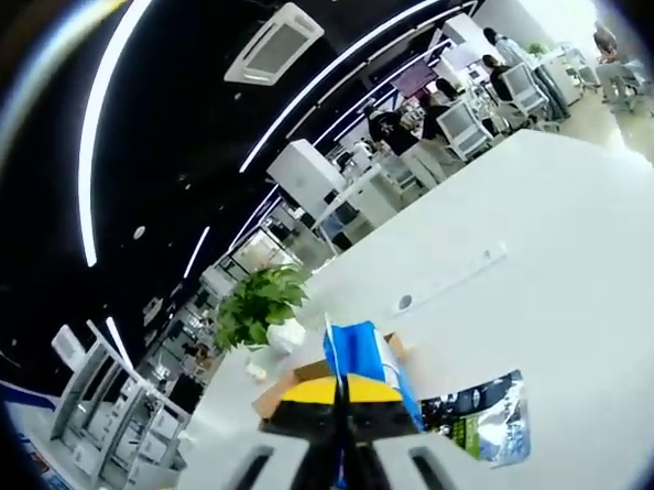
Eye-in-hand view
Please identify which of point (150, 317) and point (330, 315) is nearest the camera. point (330, 315)
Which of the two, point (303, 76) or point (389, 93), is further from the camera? point (389, 93)
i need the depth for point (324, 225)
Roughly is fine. about 4.6 metres
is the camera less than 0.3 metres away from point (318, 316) no
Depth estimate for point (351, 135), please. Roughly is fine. about 6.2 metres
